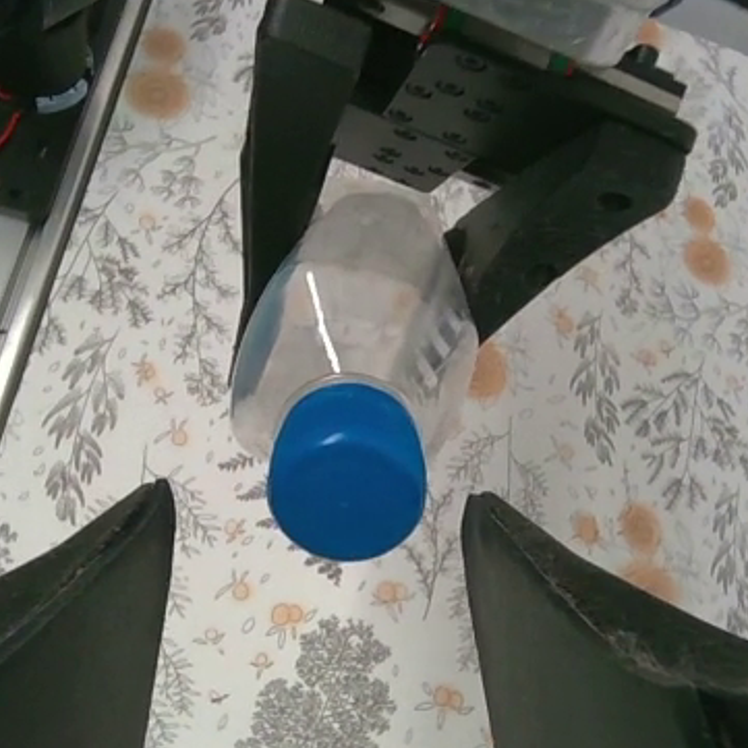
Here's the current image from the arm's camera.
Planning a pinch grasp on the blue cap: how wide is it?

28 millimetres

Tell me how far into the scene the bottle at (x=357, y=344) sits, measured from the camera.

177 millimetres

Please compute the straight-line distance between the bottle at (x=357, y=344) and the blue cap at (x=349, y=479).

39 millimetres

